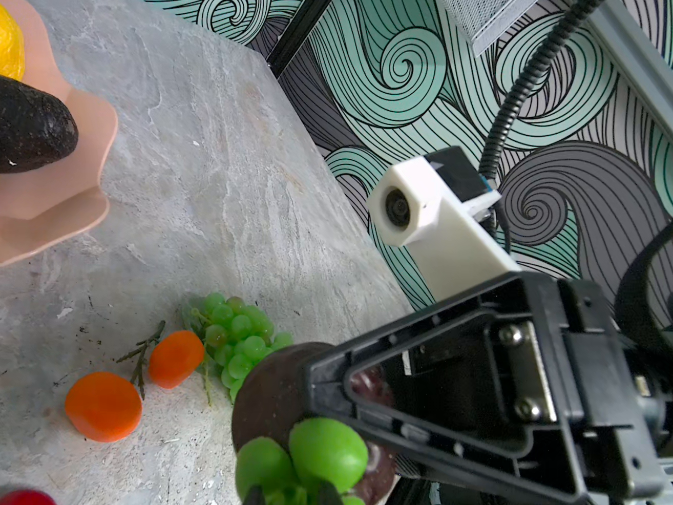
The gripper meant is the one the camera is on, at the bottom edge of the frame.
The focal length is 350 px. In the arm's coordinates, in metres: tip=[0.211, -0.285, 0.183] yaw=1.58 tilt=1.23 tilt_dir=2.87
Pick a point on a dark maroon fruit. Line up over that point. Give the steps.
Dark maroon fruit: at (272, 394)
Where the gripper would land: (285, 501)
Error right in the picture ≈ -0.003 m
Error up in the picture ≈ 0.029 m
Picture right, in the arm's axes = (cos(yaw), sin(yaw)) = (cos(1.58), sin(1.58)) = (-0.009, 1.000)
Picture up, in the arm's axes = (-sin(yaw), cos(yaw)) = (-1.000, -0.009)
Move = error right × picture right + error up × picture up = -0.003 × (-0.009, 1.000) + 0.029 × (-1.000, -0.009) = (-0.029, -0.003) m
Target = tip + move = (0.211, -0.285) + (-0.029, -0.003) = (0.182, -0.288) m
Distance to move = √((-0.029)² + (-0.003)²) = 0.029 m
Lined up already (within 0.02 m)? 0.029 ≥ 0.02, so no
